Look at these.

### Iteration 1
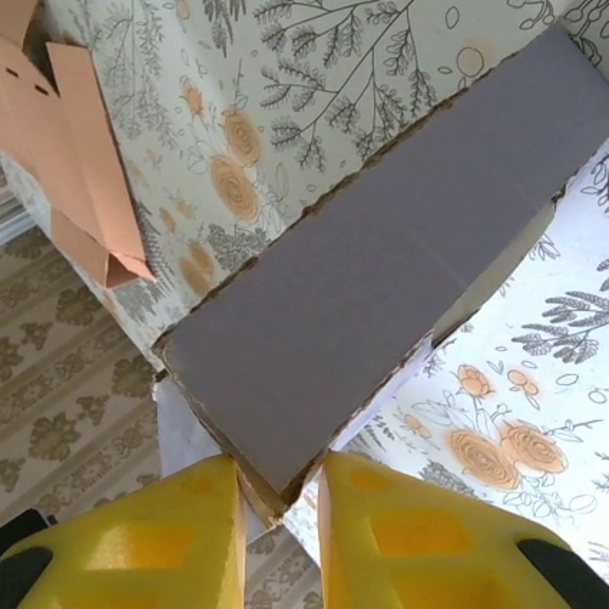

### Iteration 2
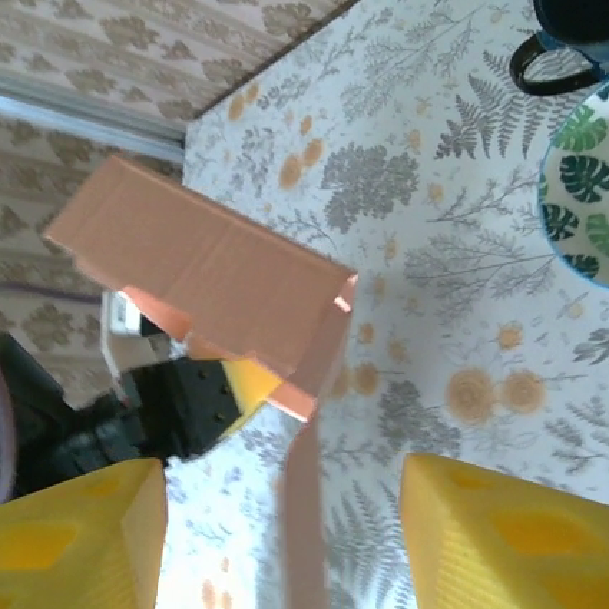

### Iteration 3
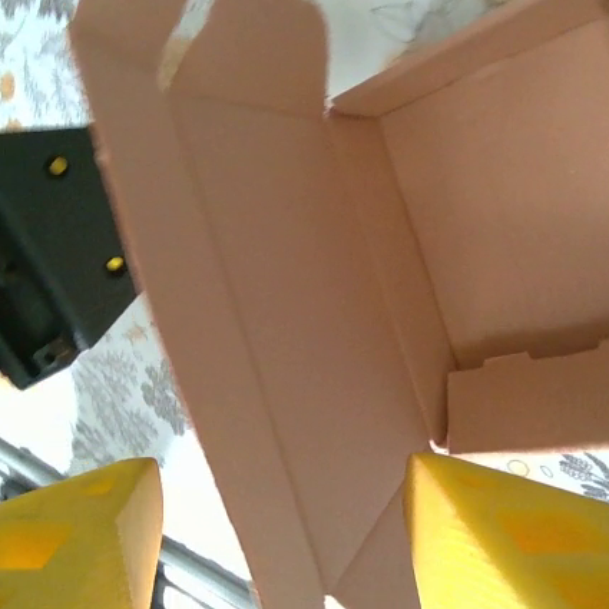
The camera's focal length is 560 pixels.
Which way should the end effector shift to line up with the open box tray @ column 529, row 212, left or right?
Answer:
Right
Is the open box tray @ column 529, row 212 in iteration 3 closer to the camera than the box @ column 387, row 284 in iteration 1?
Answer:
No
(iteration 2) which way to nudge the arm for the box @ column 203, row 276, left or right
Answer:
Left
